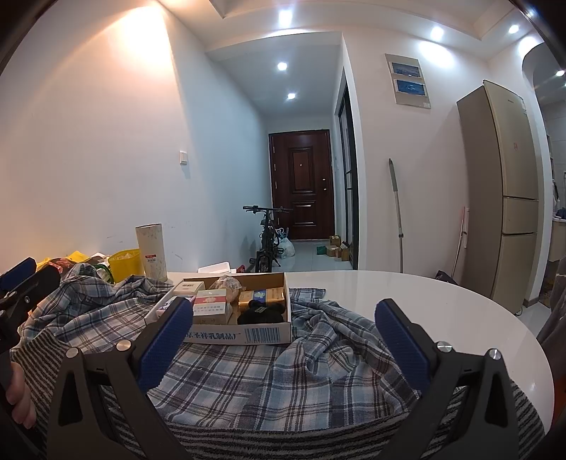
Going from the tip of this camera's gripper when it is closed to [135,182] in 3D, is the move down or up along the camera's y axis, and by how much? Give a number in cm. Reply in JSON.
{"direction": "up", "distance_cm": 32.6}

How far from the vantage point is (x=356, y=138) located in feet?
5.104

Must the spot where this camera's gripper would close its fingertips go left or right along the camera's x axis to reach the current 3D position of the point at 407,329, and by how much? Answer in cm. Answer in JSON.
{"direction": "right", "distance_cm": 5.2}

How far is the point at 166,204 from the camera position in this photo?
4.037ft

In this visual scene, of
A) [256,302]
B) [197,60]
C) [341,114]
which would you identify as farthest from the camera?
[341,114]

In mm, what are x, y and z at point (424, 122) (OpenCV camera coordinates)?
(1113, -887, 1255)

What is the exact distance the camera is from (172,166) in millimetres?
1265

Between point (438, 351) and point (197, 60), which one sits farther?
point (197, 60)

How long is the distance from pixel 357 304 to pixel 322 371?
0.215 meters

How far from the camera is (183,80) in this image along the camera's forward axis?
1211mm

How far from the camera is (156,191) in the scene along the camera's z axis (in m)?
1.119

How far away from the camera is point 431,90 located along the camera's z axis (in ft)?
3.833

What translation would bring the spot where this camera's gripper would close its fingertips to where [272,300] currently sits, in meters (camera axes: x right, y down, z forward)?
(-0.019, 0.080, 0.257)

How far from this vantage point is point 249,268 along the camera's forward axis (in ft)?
8.462

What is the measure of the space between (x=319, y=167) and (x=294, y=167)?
19.57 inches

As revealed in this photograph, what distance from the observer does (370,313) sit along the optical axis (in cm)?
36.7

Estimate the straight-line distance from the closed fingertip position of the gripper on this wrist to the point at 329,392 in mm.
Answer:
159

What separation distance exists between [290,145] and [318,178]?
861mm

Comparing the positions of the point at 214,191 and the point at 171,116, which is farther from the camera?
the point at 214,191

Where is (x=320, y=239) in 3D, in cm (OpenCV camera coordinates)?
(76.2, 5.6, 429.9)

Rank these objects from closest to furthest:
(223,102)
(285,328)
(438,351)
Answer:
(438,351) < (285,328) < (223,102)

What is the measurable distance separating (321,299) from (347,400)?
0.255 m

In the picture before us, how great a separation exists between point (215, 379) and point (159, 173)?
4.146 ft

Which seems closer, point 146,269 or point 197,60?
point 146,269

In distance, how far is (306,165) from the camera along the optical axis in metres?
4.118

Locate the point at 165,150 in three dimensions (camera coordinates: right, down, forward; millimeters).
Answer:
(-748, -549, 1173)

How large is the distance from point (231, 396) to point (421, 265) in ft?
5.651
